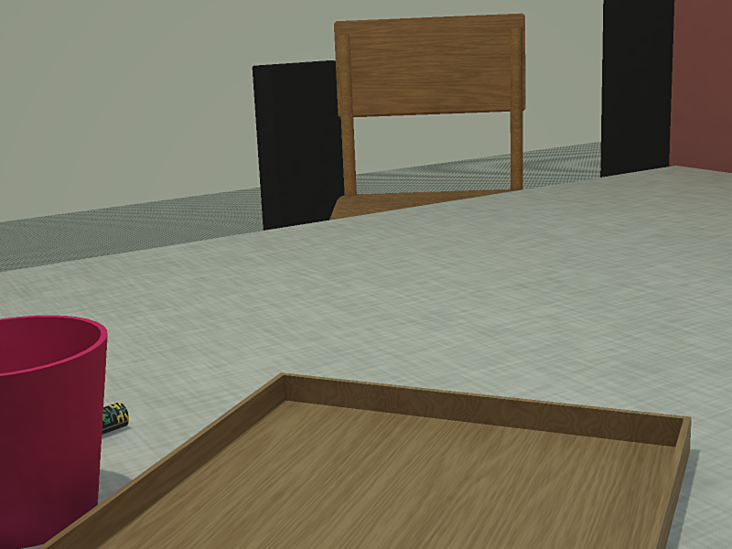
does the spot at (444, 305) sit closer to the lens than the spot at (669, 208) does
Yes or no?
Yes.
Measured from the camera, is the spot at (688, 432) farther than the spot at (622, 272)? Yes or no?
No.
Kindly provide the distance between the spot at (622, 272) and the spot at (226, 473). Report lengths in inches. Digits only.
18.3
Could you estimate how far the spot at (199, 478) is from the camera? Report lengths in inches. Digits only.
19.6
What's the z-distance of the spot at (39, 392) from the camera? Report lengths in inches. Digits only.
16.6
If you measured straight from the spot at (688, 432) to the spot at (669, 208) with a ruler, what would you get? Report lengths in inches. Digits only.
25.8
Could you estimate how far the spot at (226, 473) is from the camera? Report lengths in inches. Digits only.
19.8
